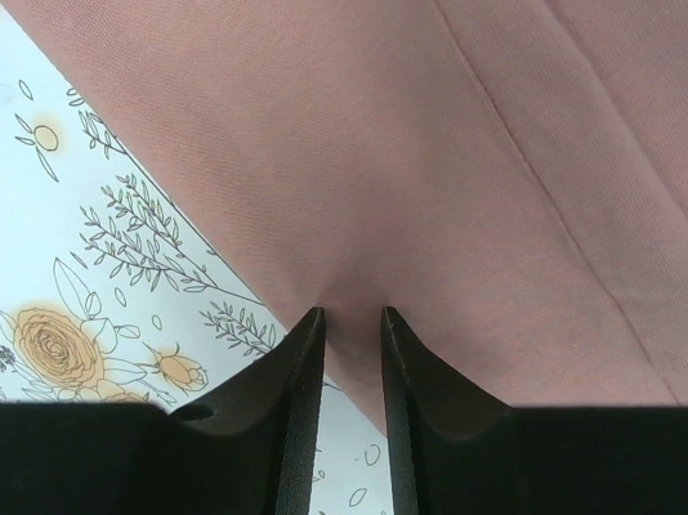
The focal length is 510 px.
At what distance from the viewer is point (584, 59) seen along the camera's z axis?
0.109 metres

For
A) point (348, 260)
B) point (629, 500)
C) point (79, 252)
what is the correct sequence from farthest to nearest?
point (79, 252)
point (348, 260)
point (629, 500)

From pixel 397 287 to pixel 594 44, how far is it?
3.04 inches

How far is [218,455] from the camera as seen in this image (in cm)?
4.5

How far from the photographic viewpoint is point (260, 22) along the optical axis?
0.403 feet

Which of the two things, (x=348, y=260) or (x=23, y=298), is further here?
(x=23, y=298)

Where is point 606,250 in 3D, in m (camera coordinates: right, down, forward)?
(0.066, -0.002, 0.125)

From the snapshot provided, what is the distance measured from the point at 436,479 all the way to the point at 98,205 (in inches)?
5.88

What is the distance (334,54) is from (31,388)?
0.195 meters

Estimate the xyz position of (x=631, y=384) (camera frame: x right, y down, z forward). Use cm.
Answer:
(8.1, 3.6, 14.0)

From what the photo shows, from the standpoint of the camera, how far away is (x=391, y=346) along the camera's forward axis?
0.114m

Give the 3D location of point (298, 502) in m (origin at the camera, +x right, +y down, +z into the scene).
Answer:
(-0.008, 0.044, 0.091)

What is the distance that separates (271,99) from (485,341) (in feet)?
0.293

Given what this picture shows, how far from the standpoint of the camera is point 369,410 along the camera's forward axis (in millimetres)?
167

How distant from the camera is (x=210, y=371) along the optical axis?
18.5cm

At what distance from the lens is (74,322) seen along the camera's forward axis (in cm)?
19.3

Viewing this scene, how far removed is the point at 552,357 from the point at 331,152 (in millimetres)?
84

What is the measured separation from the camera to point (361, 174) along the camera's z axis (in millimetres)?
133

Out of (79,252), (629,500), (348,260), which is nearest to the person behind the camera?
(629,500)

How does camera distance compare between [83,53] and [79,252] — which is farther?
[79,252]

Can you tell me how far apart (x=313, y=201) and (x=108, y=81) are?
0.065 m

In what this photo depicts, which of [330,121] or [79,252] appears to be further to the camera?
[79,252]

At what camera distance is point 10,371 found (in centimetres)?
21.8
